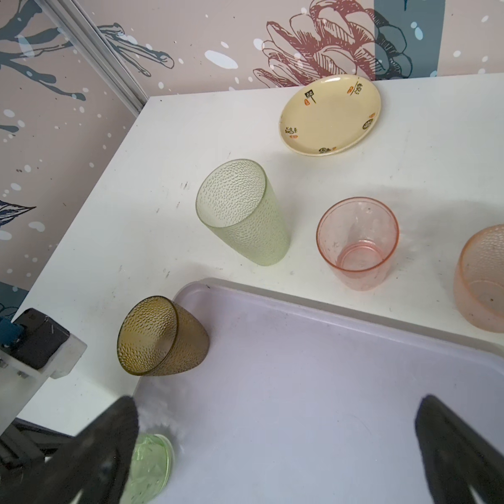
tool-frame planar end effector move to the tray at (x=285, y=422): right by 0.8 cm and down by 18.3 cm
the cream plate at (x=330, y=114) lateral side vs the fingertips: right
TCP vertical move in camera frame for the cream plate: up
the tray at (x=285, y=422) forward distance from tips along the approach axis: 11.8 cm
